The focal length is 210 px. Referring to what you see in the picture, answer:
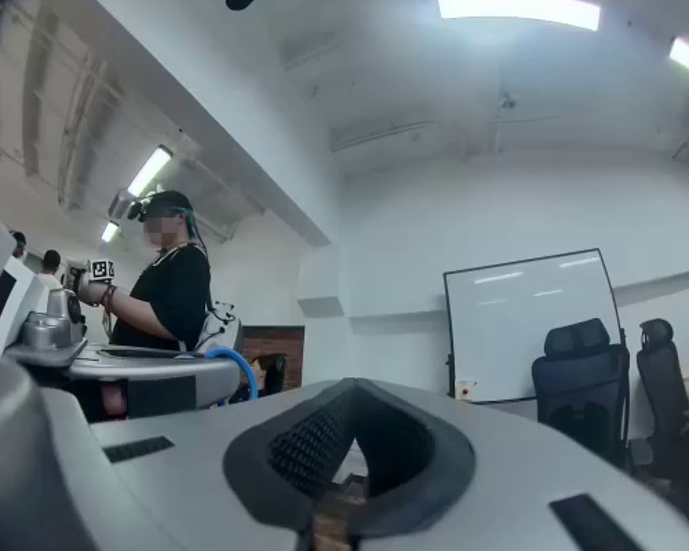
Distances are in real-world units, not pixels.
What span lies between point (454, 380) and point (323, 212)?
1646 millimetres

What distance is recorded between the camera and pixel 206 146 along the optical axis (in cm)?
95.5

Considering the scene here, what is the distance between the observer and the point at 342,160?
2162mm

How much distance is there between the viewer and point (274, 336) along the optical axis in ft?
7.229

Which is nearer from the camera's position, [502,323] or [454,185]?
[502,323]

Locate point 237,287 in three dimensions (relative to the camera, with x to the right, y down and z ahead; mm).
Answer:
(-1370, 150, 2536)

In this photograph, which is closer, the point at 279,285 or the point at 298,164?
the point at 298,164

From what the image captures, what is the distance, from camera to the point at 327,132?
78.00 inches

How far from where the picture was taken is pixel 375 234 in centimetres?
194.4

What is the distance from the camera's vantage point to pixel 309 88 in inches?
60.66

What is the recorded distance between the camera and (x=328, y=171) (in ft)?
6.475

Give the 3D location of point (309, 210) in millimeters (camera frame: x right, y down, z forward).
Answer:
(-279, -512, 1588)

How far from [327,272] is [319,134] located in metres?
1.350

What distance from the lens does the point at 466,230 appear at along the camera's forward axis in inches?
62.91

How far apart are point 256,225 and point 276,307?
137.2 centimetres

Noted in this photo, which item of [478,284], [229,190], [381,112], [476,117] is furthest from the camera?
[229,190]

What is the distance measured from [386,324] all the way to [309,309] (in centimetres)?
69.3

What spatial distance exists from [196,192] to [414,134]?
124.48 inches

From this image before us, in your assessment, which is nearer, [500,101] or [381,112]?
[500,101]

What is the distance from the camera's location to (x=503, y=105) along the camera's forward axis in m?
1.128

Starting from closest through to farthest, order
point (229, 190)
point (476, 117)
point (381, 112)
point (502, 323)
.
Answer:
point (502, 323) → point (476, 117) → point (381, 112) → point (229, 190)

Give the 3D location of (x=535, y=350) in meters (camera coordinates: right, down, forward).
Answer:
(1.166, 0.471, 0.943)

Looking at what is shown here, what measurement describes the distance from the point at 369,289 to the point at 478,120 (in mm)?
1936
